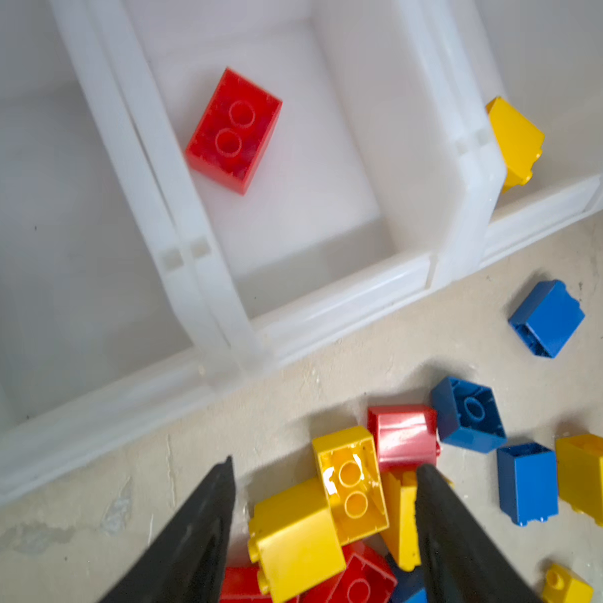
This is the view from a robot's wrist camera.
Query: Approaching the red lego at (234, 130) to sweep it over to the blue lego at (545, 321): come at it from the right or left, in camera terms?
Result: Left.
Query: To tap the blue lego at (545, 321) on the edge nearest to the gripper, which edge should the gripper aim for, left or right as seen by the camera?
Result: Left.
Query: After turning the picture upside down, would the blue lego at (545, 321) end up nearer the top edge than the red lego at (234, 130)?
Result: Yes.
Query: To protect a centred gripper from the yellow brick at (599, 468), on which side should a bumper pad go, left or right?
Result: Right.
Query: Suppose the red lego at (234, 130) and the yellow brick at (599, 468) switched positions. On which side of the red lego at (234, 130) would the yellow brick at (599, 468) then be, right or left?
Result: Left.
